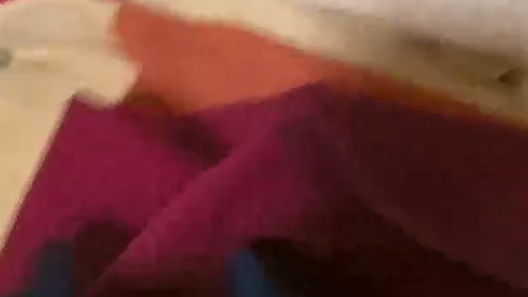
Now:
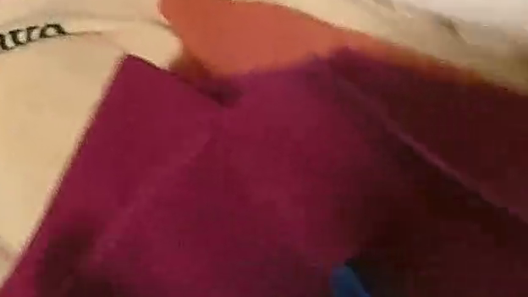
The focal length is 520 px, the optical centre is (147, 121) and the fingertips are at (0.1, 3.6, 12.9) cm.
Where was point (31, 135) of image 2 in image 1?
out of view
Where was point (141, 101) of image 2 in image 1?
[94, 138]
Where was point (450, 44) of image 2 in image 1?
[428, 68]
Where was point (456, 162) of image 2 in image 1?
[437, 210]
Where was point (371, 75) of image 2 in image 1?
[341, 107]
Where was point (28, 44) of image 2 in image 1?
out of view
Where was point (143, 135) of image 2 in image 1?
[96, 178]
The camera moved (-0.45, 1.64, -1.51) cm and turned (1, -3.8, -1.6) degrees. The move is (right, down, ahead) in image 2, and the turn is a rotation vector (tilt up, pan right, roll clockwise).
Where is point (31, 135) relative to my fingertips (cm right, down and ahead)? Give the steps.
In image 1: out of view, so can't triangulate
Depth ≈ 19.8 cm
Right of the camera = (x - centre x) · depth / focal length = (31 - 147) · 19.8 / 520 = -4.4 cm
Down from the camera = (y - centre y) · depth / focal length = (135 - 121) · 19.8 / 520 = 0.5 cm
From the fingertips = (right, down, depth) - fingertips = (-4.4, 0.5, 19.8) - (0.1, 3.6, 12.9) = (-4.5, -3.1, 6.9) cm
Between the fingers? no
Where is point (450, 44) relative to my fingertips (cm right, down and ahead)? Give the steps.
In image 1: (428, 68)
Lens distortion: too large to triangulate
Depth ≈ 18.0 cm
Right of the camera ≈ 12.1 cm
Down from the camera ≈ -3.1 cm
From the fingertips = (right, down, depth) - fingertips = (12.1, -3.1, 18.0) - (0.1, 3.6, 12.9) = (12.0, -6.7, 5.1) cm
Between the fingers? no
